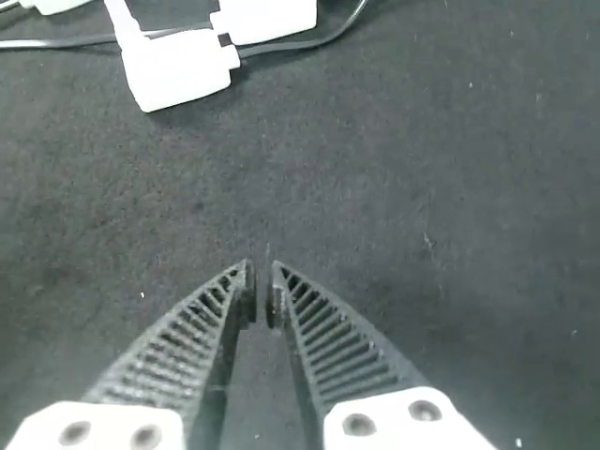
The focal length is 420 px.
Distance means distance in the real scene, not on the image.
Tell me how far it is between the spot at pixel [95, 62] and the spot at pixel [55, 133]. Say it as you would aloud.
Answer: two inches
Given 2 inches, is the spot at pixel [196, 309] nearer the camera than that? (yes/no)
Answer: no
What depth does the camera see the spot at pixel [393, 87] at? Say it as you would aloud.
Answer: eight inches
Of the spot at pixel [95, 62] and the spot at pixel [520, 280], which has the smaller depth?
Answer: the spot at pixel [520, 280]
